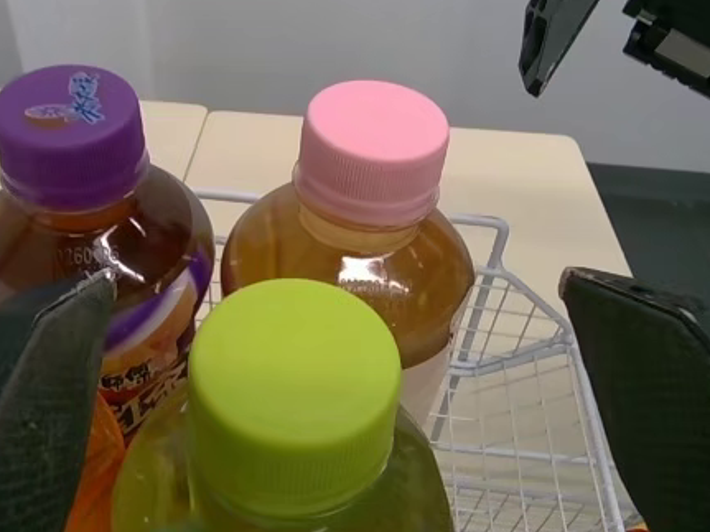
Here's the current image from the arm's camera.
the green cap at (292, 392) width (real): 2.6 cm
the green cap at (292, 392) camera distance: 7.8 cm
